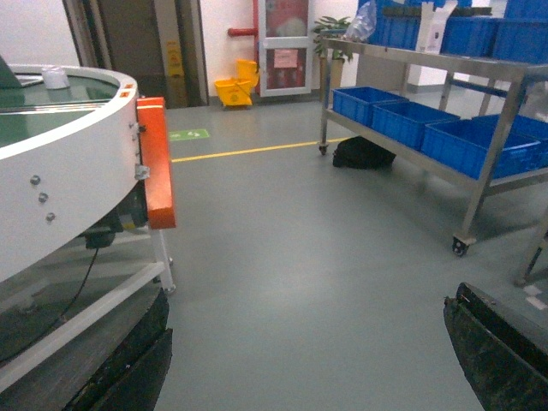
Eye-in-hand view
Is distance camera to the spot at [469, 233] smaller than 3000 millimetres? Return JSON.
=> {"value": true}
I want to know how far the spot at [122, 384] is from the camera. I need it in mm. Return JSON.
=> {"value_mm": 77}
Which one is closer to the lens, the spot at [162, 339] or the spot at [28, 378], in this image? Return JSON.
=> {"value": "spot at [162, 339]"}
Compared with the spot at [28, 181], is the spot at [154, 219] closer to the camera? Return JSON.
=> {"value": false}
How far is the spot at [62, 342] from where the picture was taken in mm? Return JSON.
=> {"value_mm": 1112}
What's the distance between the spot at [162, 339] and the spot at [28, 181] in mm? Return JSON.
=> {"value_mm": 782}
